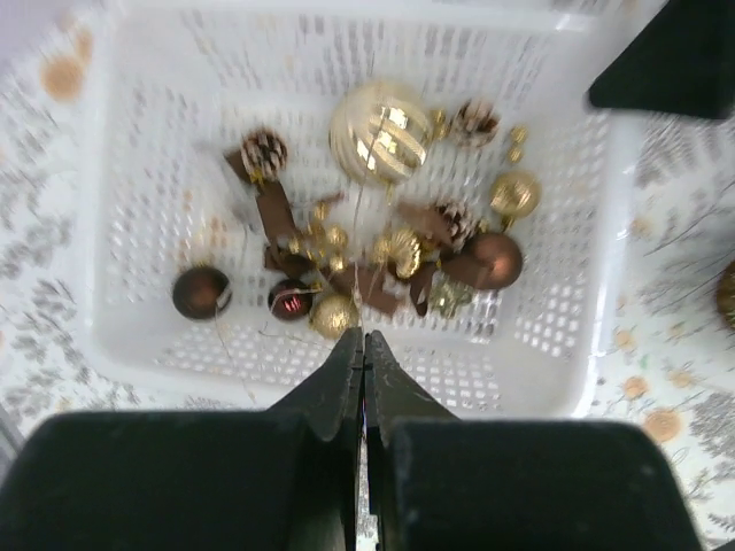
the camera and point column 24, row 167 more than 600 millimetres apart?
no
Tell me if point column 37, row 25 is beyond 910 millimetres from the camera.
no
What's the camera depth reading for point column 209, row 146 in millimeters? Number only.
383
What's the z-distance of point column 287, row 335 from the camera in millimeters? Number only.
397
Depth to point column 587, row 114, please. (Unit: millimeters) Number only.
309
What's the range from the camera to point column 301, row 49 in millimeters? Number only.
323
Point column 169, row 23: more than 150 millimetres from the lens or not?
yes
